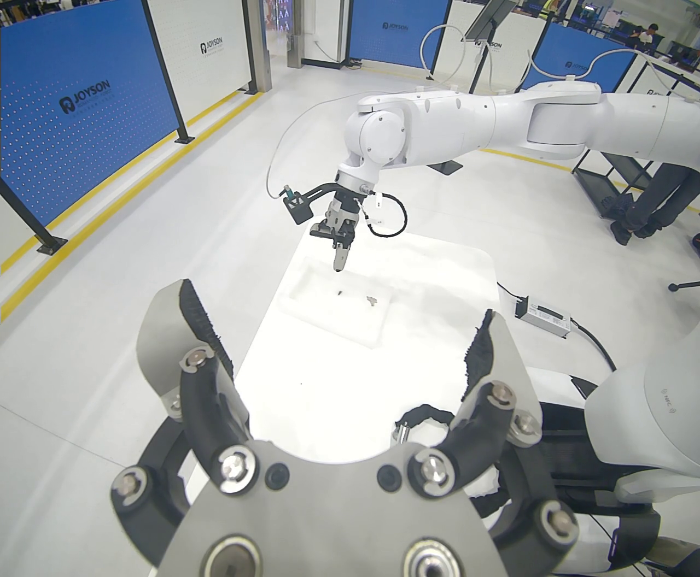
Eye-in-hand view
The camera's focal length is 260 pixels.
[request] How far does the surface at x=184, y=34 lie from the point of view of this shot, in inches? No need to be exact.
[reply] 81
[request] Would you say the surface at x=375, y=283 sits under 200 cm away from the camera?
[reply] yes
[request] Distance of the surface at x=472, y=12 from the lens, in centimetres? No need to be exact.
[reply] 333
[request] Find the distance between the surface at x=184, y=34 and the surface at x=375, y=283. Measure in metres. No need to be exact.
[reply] 2.93
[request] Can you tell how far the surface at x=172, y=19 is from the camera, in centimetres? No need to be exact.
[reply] 189
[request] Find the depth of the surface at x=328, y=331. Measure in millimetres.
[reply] 632
